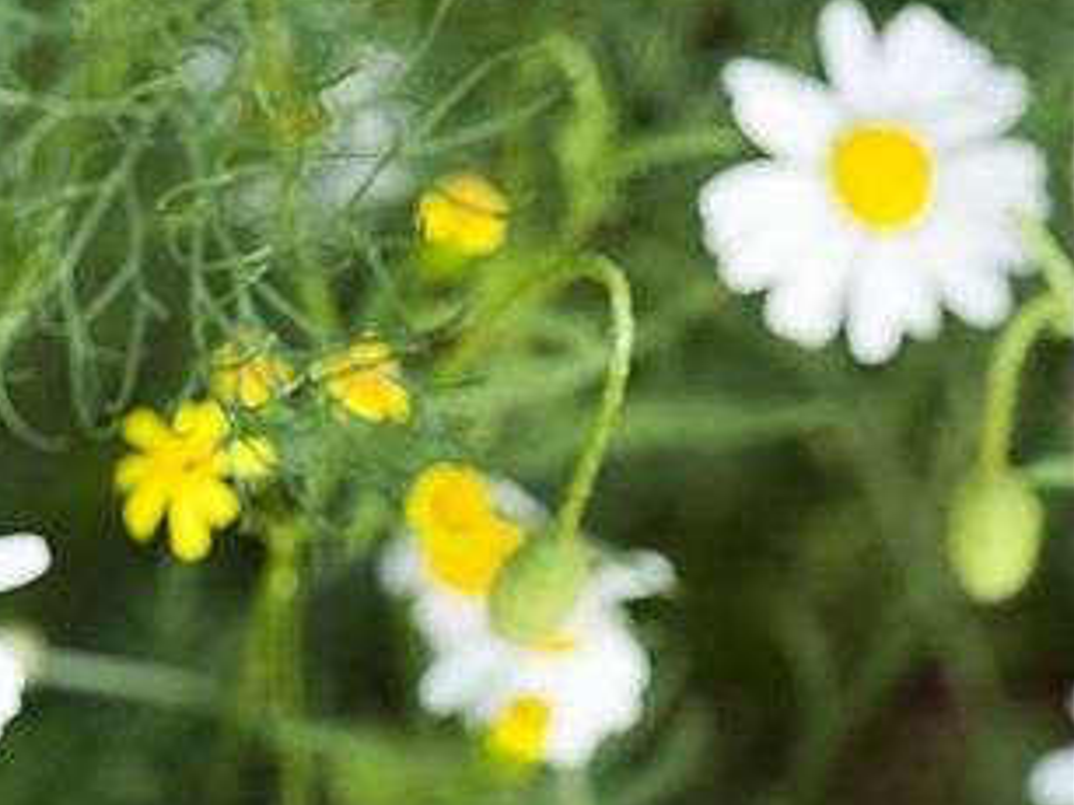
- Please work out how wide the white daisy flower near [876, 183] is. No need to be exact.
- It measures about 4 cm.
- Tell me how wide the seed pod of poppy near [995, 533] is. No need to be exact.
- Roughly 1 cm.
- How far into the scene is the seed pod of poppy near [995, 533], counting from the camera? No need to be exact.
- Close to 41 cm.
